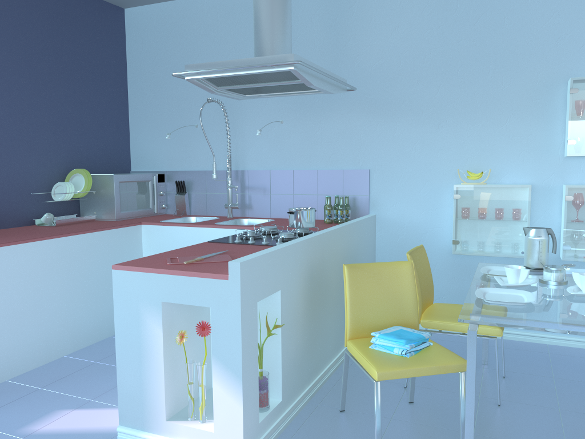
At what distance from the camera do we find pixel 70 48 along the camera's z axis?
3819 mm

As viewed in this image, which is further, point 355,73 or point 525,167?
point 355,73

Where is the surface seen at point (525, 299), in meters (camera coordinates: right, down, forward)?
(0.94, 0.32, 2.05)

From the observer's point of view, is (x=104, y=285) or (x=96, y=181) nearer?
(x=104, y=285)

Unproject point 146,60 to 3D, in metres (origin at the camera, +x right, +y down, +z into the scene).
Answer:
(-1.24, -1.35, 4.29)

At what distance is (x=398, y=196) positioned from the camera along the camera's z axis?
3549 millimetres

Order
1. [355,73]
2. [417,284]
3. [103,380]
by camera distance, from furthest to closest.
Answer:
1. [355,73]
2. [103,380]
3. [417,284]

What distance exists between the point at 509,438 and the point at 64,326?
2.52 m

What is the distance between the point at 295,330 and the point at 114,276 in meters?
0.83

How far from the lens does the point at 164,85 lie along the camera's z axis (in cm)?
424

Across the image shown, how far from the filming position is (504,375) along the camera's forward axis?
2737mm

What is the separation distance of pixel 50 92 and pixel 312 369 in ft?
8.97

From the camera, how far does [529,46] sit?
123 inches

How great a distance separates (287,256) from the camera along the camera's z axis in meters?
2.21

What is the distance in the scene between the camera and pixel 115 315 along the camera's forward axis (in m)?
2.09

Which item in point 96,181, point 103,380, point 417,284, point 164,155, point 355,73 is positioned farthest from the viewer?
point 164,155

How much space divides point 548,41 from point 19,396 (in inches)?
141

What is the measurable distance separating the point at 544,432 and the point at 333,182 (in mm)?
2094

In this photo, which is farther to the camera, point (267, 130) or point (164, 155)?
point (164, 155)

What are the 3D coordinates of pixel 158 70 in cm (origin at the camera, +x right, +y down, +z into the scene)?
(-112, -125, 425)

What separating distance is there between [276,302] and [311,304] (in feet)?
1.20

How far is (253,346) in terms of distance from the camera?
6.40ft

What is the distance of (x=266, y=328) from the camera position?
2.21 meters
